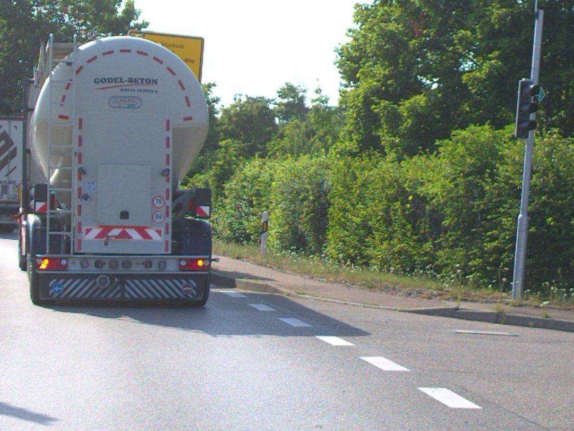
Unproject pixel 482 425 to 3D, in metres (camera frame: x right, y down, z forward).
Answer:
(1.38, 1.48, 12.87)

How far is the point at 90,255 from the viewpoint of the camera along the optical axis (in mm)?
24747

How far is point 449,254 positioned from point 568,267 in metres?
2.88

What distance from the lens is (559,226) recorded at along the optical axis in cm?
2826

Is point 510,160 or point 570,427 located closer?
point 570,427

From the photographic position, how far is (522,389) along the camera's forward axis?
1549 centimetres

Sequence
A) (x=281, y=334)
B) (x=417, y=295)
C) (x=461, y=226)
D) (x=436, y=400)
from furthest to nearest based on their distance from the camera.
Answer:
(x=461, y=226)
(x=417, y=295)
(x=281, y=334)
(x=436, y=400)

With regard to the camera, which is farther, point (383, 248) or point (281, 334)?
point (383, 248)

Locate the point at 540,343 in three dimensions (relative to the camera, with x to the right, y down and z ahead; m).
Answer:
(3.08, 1.54, 22.14)

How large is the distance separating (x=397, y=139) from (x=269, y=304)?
45.9 ft

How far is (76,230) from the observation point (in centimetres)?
2480

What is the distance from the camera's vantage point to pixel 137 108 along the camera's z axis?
2502 cm

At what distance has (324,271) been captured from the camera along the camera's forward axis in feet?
108

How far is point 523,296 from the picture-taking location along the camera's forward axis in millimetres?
27861

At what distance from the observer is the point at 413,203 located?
32.1 m

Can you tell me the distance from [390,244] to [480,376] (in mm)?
16483

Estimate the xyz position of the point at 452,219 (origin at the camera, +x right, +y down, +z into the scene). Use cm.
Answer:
(286, 7, 3158)

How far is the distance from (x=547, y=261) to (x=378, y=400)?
1442 centimetres

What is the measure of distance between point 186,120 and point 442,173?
29.1ft

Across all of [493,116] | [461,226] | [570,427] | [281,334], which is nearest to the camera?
[570,427]

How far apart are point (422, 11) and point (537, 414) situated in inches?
1027

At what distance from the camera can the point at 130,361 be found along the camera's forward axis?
56.4ft

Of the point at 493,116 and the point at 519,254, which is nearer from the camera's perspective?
the point at 519,254
